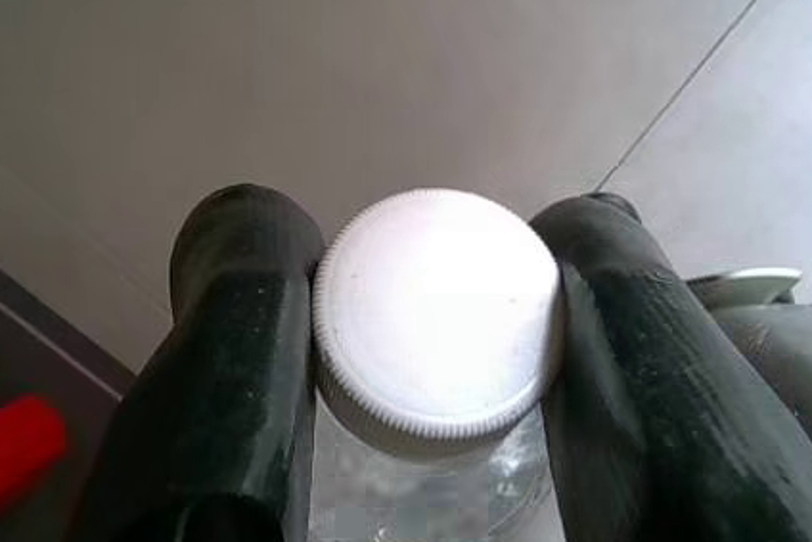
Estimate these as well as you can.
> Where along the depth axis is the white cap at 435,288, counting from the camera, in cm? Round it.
8 centimetres
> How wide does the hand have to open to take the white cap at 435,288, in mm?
25 millimetres
